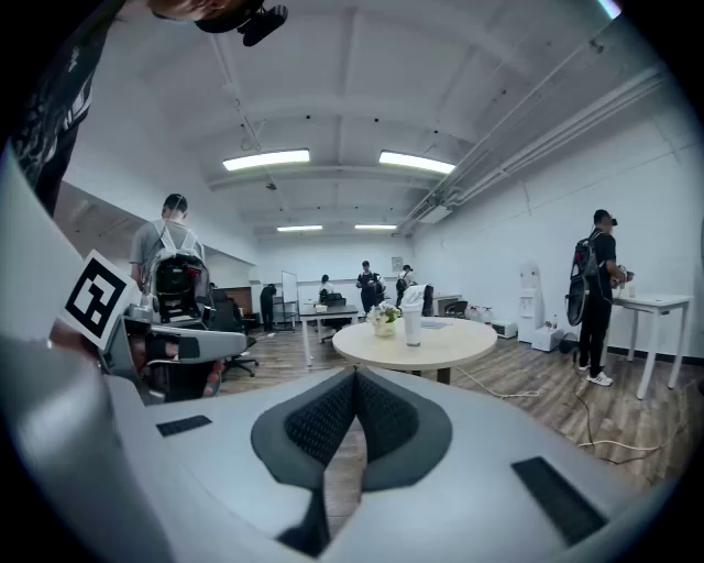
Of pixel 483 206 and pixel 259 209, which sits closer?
pixel 483 206

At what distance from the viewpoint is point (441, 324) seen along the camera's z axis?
1.079 metres

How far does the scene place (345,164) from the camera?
10.083 feet

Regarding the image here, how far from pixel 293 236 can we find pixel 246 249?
1.676 meters

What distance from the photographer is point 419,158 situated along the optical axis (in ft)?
6.723

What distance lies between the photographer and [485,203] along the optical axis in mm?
2853

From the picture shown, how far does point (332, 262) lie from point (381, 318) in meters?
5.101

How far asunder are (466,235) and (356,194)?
117.59 inches

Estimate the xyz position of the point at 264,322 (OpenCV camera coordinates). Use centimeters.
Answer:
(-267.5, 113.2, 450.5)

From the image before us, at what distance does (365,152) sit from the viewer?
2.766 meters

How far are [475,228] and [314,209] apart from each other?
14.358ft

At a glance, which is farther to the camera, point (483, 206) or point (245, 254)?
point (245, 254)

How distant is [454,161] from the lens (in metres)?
2.810

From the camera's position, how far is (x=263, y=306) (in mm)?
4453

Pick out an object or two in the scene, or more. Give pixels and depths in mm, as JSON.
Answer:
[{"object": "travel cup", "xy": [410, 326], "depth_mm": 759}]

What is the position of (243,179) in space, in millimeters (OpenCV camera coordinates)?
(-2456, -2313, 2908)

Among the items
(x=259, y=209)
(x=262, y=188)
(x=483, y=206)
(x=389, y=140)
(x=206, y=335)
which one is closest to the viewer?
(x=206, y=335)

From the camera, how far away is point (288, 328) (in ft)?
15.952
